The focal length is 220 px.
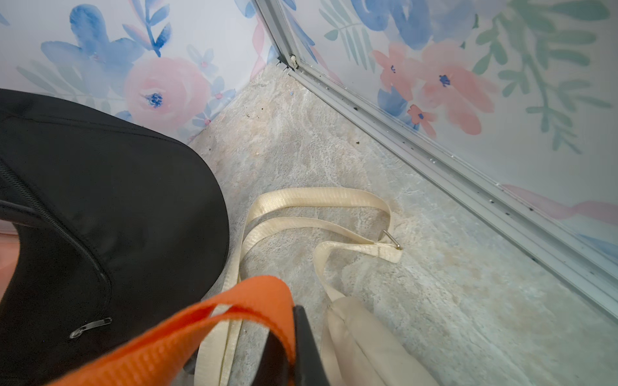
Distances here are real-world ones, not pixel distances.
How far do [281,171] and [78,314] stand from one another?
29.7cm

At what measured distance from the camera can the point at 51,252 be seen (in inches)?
9.06

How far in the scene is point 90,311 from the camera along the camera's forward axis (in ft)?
0.802

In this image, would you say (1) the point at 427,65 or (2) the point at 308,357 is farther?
(1) the point at 427,65

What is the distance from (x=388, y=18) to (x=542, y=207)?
0.235 metres

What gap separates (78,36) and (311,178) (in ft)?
1.251

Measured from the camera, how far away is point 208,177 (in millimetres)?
273

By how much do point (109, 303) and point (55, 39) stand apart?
0.343 metres

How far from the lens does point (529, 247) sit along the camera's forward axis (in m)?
0.223

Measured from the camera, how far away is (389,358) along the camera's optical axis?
0.160 meters

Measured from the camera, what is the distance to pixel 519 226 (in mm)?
245

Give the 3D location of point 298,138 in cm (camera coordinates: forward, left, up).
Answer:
(35.0, 1.9, 8.1)

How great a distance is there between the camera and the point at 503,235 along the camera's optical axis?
0.230 m

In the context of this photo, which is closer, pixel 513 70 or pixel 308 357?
pixel 308 357

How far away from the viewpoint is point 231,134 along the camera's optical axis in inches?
16.23

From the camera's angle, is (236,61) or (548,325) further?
(236,61)

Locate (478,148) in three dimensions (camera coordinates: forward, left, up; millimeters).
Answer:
(250, -183, 45)
